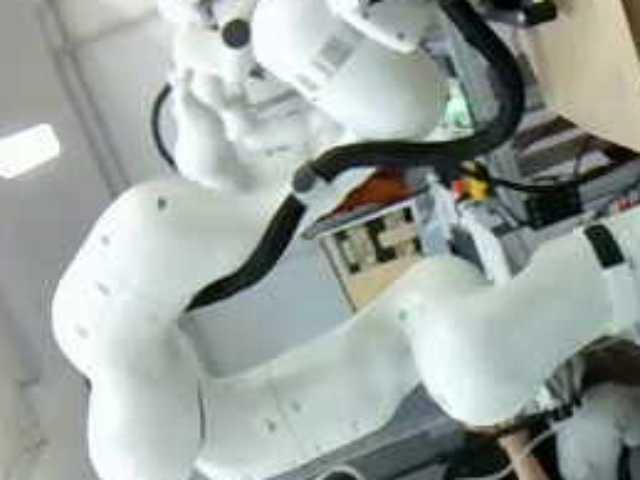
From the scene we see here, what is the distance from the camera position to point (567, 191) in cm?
239.2

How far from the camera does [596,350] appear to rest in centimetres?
268.2

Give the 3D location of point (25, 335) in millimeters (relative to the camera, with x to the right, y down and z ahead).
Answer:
(-1256, 369, 3695)

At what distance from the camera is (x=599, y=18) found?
0.551 metres

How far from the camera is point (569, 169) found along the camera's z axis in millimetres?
2776

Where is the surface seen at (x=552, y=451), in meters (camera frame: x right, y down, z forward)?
(0.734, 0.666, 2.742)

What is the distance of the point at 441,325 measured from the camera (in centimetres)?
81.2

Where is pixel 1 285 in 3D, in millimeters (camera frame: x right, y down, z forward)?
(-1339, 157, 3634)

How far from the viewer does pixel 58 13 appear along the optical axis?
5.900m

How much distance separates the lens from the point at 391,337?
85.3cm

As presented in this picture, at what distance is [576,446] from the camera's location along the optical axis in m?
2.638

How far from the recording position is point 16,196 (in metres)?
4.193
